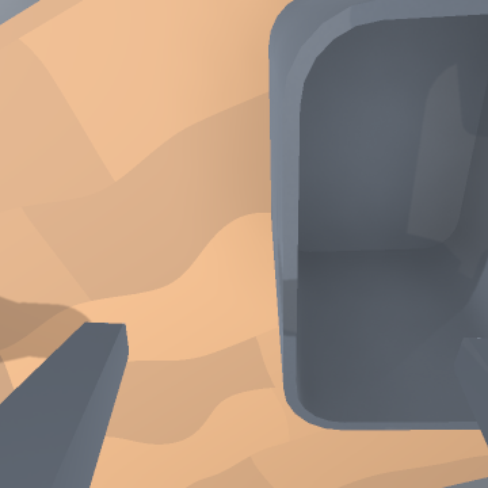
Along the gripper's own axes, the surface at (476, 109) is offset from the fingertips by 7 cm to the right, 2 cm up and 10 cm forward.
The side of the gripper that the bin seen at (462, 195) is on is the right.
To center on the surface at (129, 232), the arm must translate left.
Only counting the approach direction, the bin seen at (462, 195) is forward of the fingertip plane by 10 cm.
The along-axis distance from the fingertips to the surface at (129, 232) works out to 10 cm.
